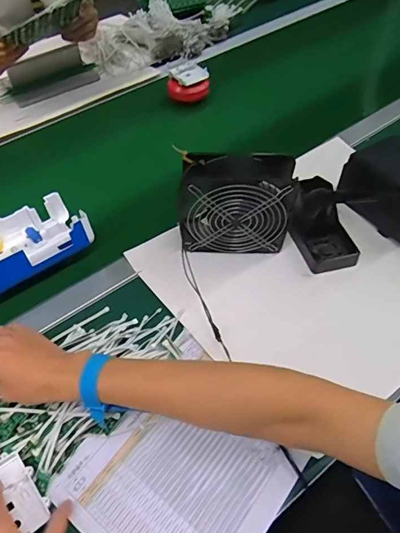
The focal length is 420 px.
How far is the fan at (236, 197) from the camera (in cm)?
60.9
